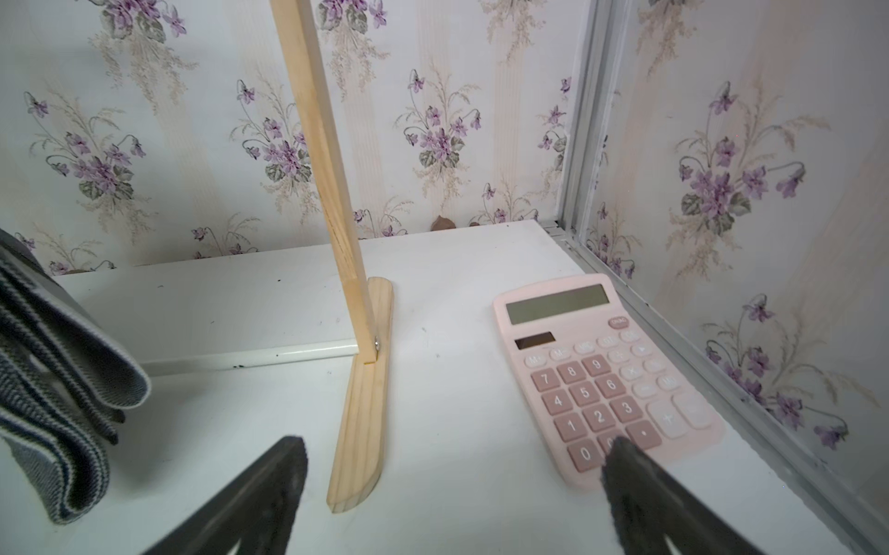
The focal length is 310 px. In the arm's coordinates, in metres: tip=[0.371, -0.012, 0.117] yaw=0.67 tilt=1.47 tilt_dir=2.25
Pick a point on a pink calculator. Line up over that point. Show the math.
Pink calculator: pixel (603, 388)
Going straight down, the gripper lands: below the image
Error right in the image ≈ 0.104 m
Error up in the image ≈ 0.095 m
Image right, in the arm's axes = (cos(yaw), sin(yaw)) = (cos(0.67), sin(0.67)) = (0.784, 0.621)
Image up, in the arm's axes = (-sin(yaw), cos(yaw)) = (-0.621, 0.784)
Move = error right · image right + error up · image up = 0.104 · (0.784, 0.621) + 0.095 · (-0.621, 0.784) = (0.023, 0.139) m
New position = tip + move = (0.371, -0.012) + (0.023, 0.139) = (0.394, 0.127) m
Length of the move = √(0.023² + 0.139²) = 0.141 m
Lined up before the move (within 0.02 m)? 0.141 ≥ 0.02, so no
